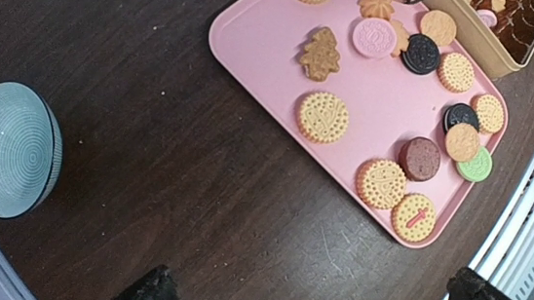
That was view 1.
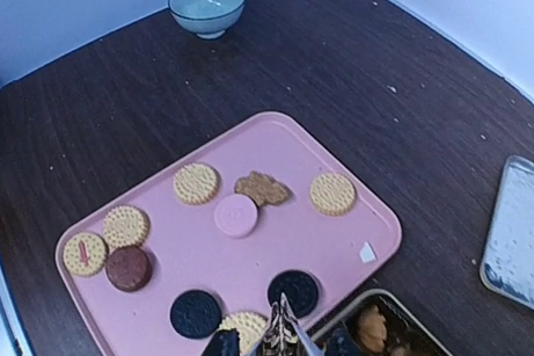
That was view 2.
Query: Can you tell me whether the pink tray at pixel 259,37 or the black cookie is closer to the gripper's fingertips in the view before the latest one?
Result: The pink tray.
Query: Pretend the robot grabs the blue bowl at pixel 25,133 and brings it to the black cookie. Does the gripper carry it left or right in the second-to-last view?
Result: Right.
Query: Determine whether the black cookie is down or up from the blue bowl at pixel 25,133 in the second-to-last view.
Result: Up.
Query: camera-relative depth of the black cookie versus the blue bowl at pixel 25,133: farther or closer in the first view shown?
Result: Farther.
